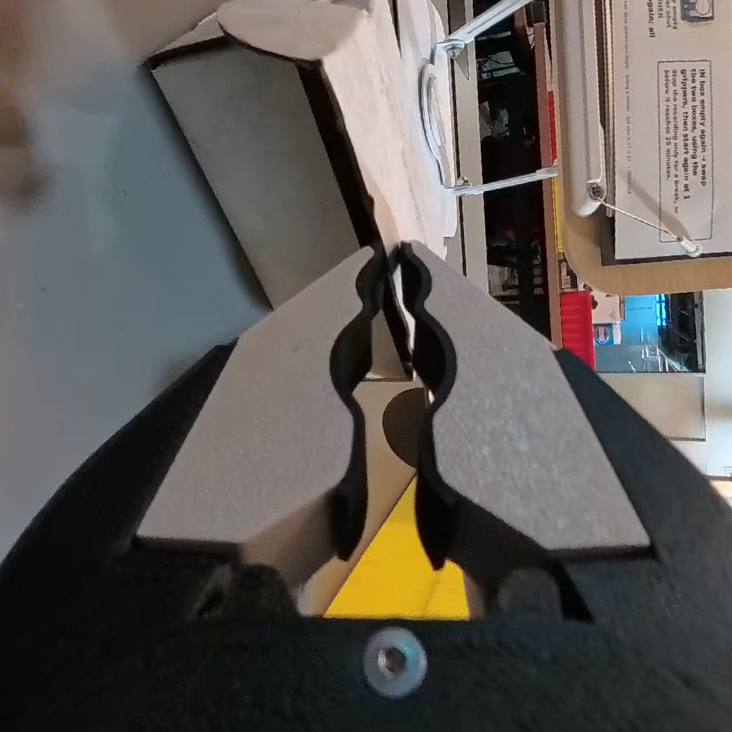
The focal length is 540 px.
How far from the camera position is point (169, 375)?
0.181m

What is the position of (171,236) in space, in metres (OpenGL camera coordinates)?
(-0.064, 0.046, -0.178)

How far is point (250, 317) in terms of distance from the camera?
0.221 m

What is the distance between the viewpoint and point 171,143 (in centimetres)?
17.6

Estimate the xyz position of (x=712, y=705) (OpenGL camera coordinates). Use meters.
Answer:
(0.031, -0.029, -0.051)

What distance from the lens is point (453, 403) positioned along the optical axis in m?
0.084

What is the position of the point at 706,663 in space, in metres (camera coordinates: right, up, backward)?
(0.034, -0.029, -0.056)

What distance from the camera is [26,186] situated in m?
0.132

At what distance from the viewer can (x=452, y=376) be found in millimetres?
90

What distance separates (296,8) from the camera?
0.126m

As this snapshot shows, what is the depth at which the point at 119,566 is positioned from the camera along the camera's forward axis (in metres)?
0.067

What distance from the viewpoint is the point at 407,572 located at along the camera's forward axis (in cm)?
30.2
